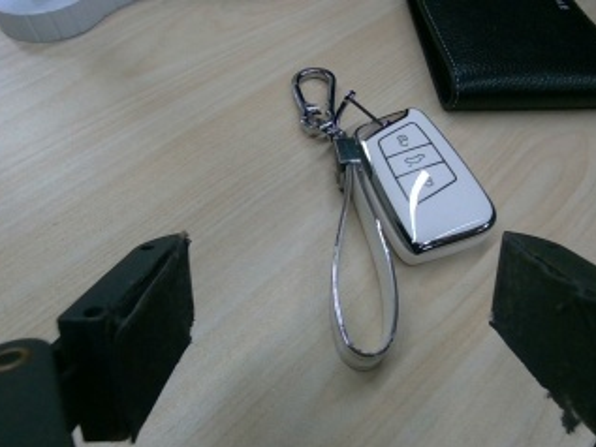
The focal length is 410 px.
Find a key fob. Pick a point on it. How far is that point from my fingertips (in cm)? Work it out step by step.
Where the fingertips would meet: at (349, 248), depth ≈ 11.2 cm
Key fob: at (427, 192), depth ≈ 15.2 cm
Ahead = object depth - fingertip depth = 15.2 - 11.2 = 4.0 cm
Right of the fingertips ≈ 3.3 cm
Down from the fingertips ≈ -1.9 cm
Straight-line distance = √(ahead² + right² + down²) = √(4.0² + 3.3² + (-1.9)²) = 5.5 cm
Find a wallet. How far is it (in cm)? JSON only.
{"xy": [521, 55], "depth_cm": 19.1}
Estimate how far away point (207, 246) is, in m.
0.150
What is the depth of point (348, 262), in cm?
14.8
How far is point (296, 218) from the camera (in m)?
0.158
